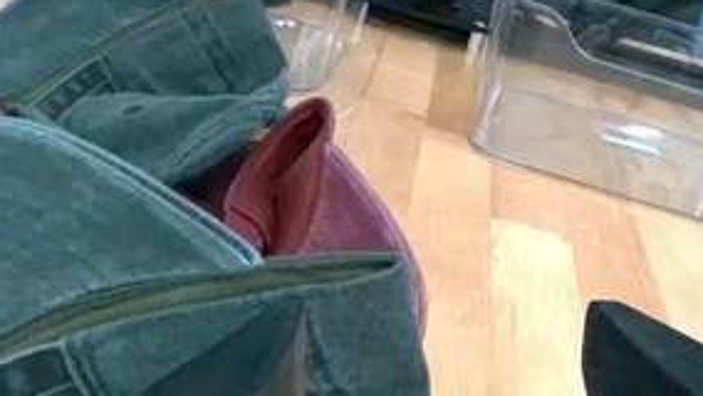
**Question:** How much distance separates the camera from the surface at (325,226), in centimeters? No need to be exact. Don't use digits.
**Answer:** Thirty-four centimetres

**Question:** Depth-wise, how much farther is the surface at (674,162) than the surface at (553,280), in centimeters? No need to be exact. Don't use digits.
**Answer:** Nine centimetres

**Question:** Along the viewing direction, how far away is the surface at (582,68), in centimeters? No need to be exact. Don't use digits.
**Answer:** Forty-eight centimetres

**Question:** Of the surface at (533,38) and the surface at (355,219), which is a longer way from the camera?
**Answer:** The surface at (533,38)

